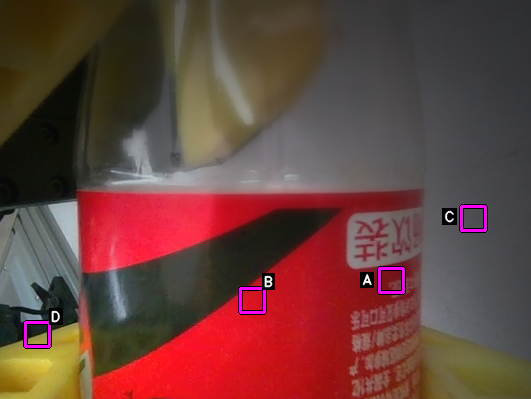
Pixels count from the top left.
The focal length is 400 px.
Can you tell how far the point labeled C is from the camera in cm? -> The camera's distance to the point labeled C comes out to 23.7 cm.
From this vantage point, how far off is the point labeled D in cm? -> The range from the camera to the point labeled D is 45.2 cm.
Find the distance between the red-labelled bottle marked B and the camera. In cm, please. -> The red-labelled bottle marked B is at a depth of 5.4 cm.
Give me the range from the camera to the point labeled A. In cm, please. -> The distance between the lens and the point labeled A is 6.1 cm.
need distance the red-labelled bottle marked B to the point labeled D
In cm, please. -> The vector from the red-labelled bottle marked B to the point labeled D has a length of 50.0 cm.
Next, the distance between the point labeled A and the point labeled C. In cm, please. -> The direct distance between the point labeled A and the point labeled C works out to 20.4 cm.
